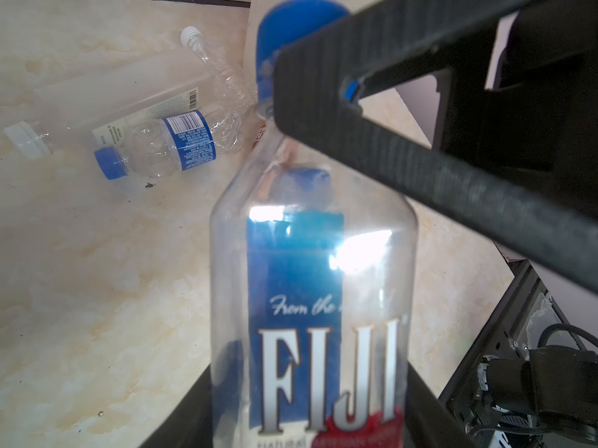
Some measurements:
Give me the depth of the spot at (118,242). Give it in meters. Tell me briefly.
The spot at (118,242) is at a depth of 0.269 m.

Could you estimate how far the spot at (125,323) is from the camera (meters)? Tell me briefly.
The spot at (125,323) has a depth from the camera of 0.251 m.

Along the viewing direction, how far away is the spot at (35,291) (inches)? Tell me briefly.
The camera is separated from the spot at (35,291) by 9.2 in.

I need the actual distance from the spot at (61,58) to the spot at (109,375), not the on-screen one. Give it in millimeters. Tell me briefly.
From the spot at (61,58) to the spot at (109,375) it is 347 mm.

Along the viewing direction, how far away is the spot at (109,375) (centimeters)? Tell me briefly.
In this image, the depth of the spot at (109,375) is roughly 23.5 cm.

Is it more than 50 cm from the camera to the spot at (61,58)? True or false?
false

